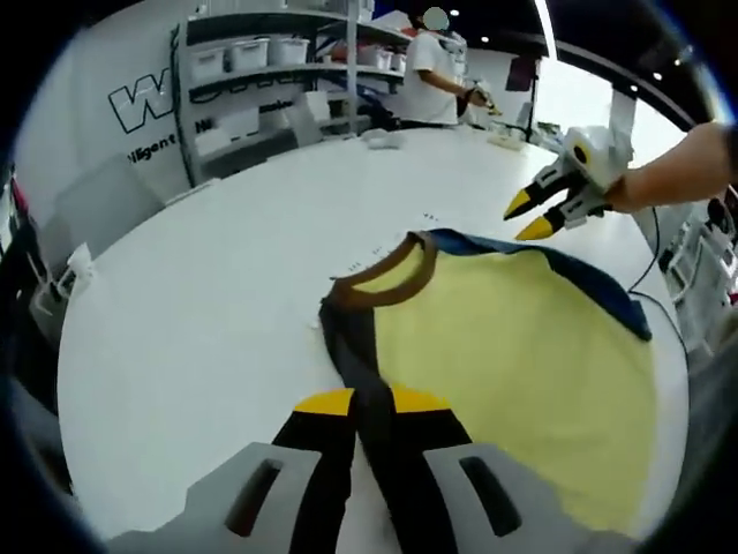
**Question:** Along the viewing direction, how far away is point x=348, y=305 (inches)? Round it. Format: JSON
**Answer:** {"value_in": 9}

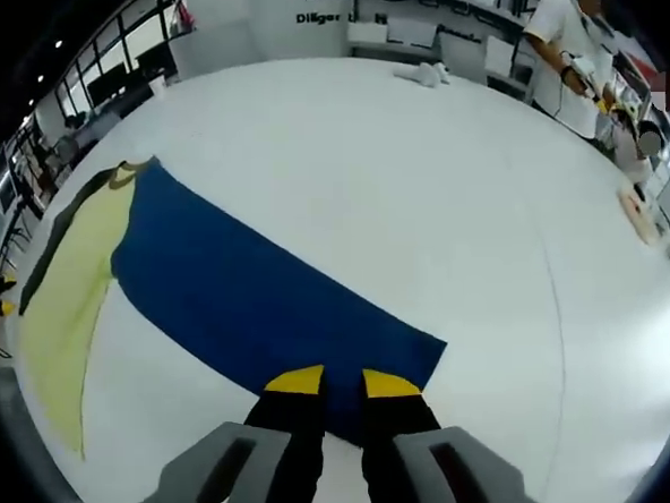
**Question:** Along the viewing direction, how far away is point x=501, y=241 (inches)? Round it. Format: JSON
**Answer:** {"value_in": 8}

